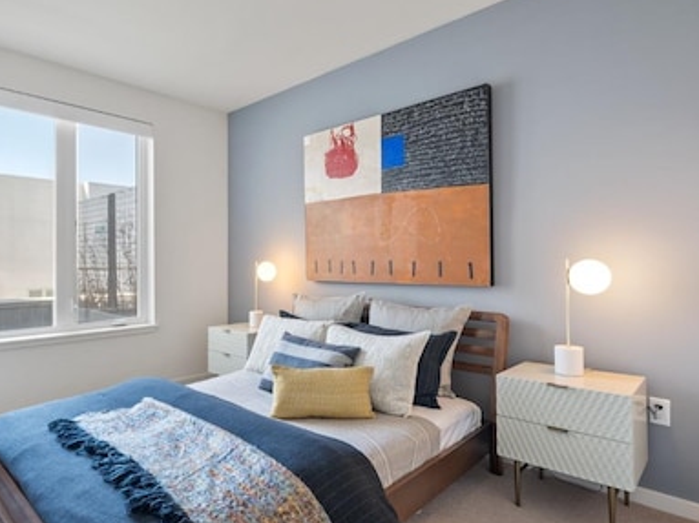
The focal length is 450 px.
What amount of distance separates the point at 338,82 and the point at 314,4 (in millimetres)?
906

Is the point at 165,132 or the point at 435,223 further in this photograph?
the point at 165,132

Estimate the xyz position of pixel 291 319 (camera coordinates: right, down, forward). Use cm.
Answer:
(-42, 39, 297)

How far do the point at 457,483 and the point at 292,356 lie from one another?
1127mm

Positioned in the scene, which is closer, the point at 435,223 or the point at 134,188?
the point at 435,223

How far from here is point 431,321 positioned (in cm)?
279

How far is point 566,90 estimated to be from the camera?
8.76 feet

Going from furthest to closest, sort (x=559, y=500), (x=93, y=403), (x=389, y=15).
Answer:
1. (x=389, y=15)
2. (x=559, y=500)
3. (x=93, y=403)

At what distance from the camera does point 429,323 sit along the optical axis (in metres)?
2.79

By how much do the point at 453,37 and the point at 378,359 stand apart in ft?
6.86

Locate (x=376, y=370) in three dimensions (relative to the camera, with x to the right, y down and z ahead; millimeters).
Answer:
(115, 566, 2350)

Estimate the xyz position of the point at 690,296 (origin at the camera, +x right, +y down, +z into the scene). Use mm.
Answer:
(1539, 166, 2373)

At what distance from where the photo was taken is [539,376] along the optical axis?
2394 millimetres

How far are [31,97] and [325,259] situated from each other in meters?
2.52

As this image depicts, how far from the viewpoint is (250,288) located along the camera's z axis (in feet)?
13.8

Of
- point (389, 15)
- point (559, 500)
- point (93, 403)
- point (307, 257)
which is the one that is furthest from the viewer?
point (307, 257)

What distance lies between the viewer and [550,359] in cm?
270

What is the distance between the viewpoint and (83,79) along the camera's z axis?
3.32 m

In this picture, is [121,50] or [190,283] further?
[190,283]

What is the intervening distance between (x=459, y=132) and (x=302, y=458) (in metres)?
2.18

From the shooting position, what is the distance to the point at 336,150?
138 inches

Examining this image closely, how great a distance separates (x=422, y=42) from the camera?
3.16 metres

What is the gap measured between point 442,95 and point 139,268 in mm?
2816
